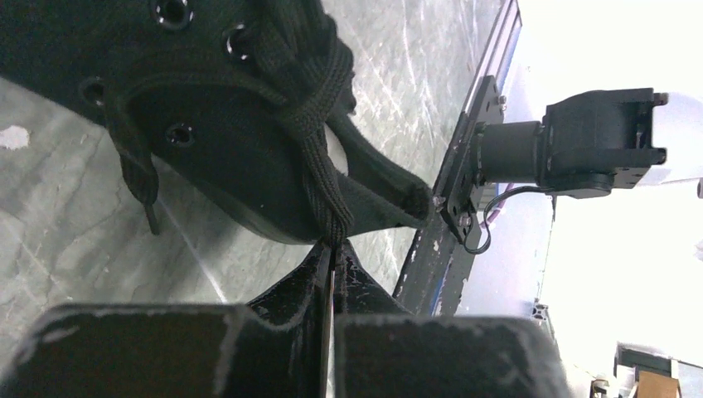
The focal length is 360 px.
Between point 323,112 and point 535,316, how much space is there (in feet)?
2.423

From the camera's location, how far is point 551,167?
31.9 centimetres

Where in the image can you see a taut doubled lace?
(323, 166)

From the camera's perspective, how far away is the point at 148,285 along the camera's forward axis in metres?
0.134

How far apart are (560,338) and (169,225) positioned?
0.939 m

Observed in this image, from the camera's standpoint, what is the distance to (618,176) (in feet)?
0.943

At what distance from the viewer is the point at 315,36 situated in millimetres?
96

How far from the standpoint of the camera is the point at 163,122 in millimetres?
97

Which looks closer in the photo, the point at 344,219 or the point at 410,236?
the point at 344,219

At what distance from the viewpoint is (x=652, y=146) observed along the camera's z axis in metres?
0.272

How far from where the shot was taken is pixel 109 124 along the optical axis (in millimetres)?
91

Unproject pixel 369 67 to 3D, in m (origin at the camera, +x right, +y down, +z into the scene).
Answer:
(0.012, -0.089, 0.239)

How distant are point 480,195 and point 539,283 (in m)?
0.465

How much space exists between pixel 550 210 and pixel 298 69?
83.6cm

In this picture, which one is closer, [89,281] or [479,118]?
[89,281]

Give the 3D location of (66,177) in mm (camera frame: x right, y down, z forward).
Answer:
(-91, -8, 113)

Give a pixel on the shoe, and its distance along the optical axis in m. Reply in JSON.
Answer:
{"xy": [207, 166], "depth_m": 0.111}

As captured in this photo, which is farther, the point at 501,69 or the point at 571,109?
the point at 501,69

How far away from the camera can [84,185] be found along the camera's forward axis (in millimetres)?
117
